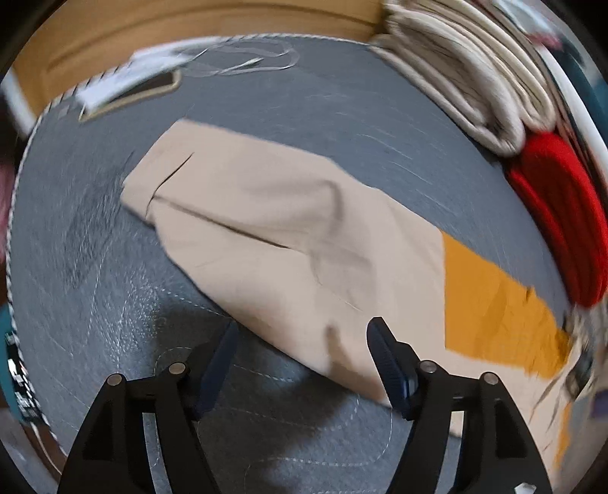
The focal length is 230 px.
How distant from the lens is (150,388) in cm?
6.1

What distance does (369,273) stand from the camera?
0.569ft

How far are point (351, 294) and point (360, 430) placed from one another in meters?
0.11

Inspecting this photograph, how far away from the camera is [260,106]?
262 mm

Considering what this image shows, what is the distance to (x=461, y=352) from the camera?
181 millimetres

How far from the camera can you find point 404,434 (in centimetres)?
14.7

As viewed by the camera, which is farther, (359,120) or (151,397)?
(359,120)

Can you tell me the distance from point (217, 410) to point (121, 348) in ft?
0.28

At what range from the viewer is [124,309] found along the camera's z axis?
5.32 inches

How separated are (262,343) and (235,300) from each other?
1.37 inches

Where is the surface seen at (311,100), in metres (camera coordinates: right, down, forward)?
(0.012, -0.239, 0.299)

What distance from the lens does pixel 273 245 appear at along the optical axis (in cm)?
17.5

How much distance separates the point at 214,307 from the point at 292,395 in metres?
0.08

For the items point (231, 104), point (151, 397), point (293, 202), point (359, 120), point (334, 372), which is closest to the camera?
point (151, 397)

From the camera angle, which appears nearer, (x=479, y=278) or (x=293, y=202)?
(x=293, y=202)

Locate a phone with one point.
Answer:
(129, 95)

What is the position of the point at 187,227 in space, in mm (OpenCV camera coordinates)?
(-88, -22, 164)

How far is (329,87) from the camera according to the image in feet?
1.11
